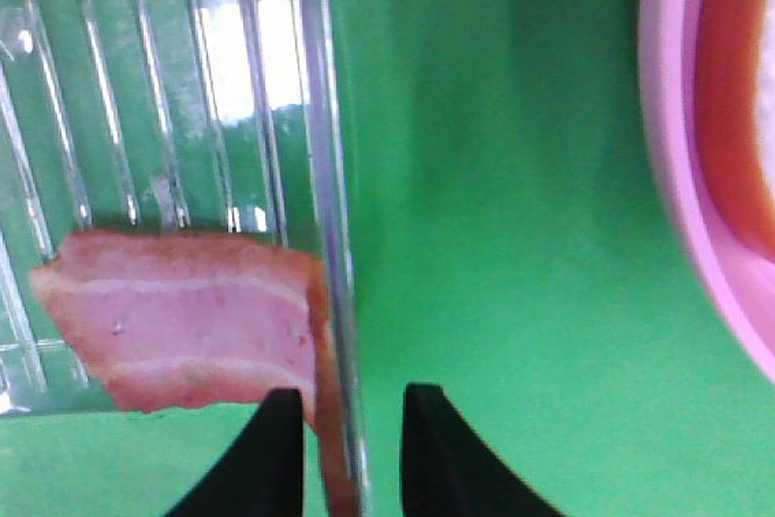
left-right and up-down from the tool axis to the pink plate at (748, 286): right 8 centimeters, then up 2 centimeters
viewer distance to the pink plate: 14 centimeters
